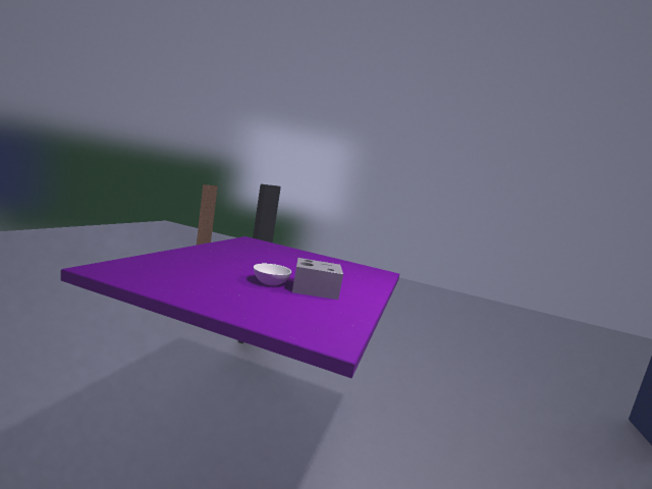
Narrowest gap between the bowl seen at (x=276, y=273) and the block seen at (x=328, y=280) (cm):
1.1
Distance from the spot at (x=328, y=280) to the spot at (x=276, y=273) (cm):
17.3
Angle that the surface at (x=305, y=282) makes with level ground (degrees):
90
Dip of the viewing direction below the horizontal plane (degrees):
10
